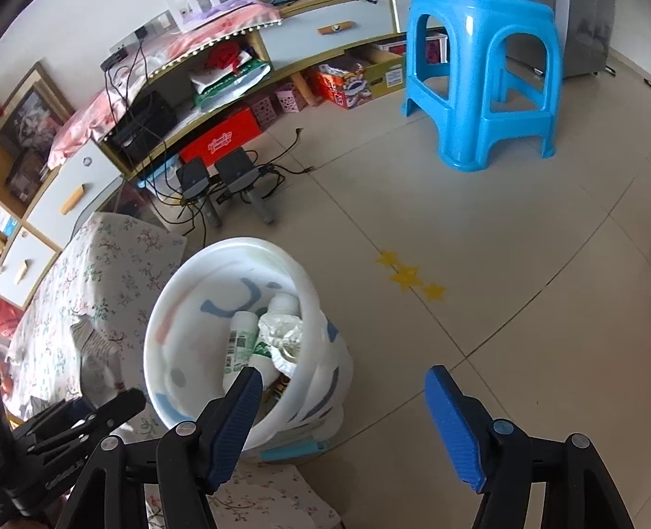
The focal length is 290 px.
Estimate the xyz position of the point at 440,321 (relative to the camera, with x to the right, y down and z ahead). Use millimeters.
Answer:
(207, 101, 480)

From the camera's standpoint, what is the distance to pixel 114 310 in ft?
0.99

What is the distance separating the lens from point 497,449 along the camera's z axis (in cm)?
5.7

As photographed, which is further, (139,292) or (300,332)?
(139,292)

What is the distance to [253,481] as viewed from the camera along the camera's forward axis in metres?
0.29

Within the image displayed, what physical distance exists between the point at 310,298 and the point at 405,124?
30.69 inches

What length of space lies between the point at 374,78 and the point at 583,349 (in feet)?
3.24

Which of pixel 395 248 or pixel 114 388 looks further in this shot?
pixel 395 248

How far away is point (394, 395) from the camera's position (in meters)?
0.44

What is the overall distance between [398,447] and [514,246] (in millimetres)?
459

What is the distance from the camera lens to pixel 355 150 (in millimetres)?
770

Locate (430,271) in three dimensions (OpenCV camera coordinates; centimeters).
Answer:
(20.3, 1.1, 53.4)

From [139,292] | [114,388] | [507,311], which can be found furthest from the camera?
[507,311]

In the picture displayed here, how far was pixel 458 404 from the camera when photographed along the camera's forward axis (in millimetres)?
78

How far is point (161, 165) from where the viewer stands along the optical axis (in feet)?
2.67

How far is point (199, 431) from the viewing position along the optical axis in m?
0.07

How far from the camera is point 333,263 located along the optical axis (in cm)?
59.9

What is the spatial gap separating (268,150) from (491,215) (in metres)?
0.69

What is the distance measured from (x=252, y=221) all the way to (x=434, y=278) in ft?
1.53

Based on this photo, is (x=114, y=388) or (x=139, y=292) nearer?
(x=114, y=388)

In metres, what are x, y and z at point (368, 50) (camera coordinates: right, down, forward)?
(0.147, -0.844, 0.885)

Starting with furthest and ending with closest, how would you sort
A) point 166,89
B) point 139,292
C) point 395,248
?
1. point 166,89
2. point 395,248
3. point 139,292

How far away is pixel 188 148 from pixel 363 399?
2.999ft
